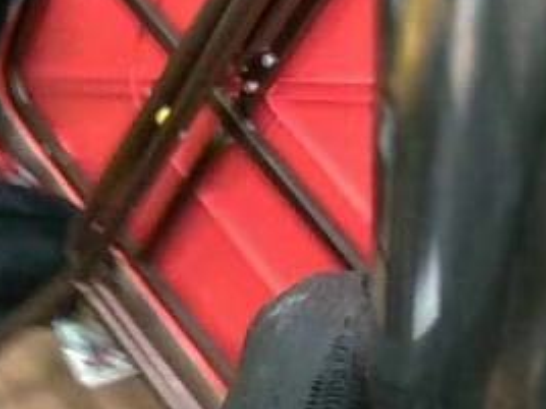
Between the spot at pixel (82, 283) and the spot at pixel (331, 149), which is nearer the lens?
The spot at pixel (331, 149) is closer to the camera.

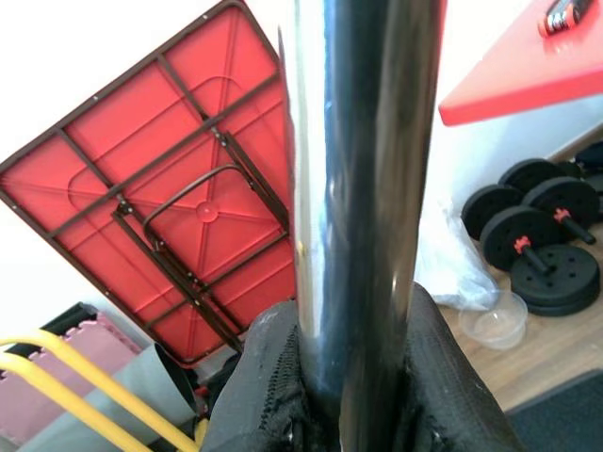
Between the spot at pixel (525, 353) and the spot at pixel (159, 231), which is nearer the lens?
The spot at pixel (525, 353) is closer to the camera.

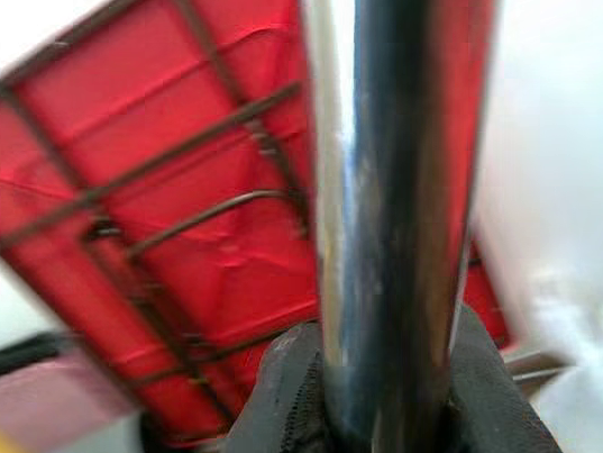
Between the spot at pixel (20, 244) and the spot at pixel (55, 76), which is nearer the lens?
The spot at pixel (55, 76) is closer to the camera.

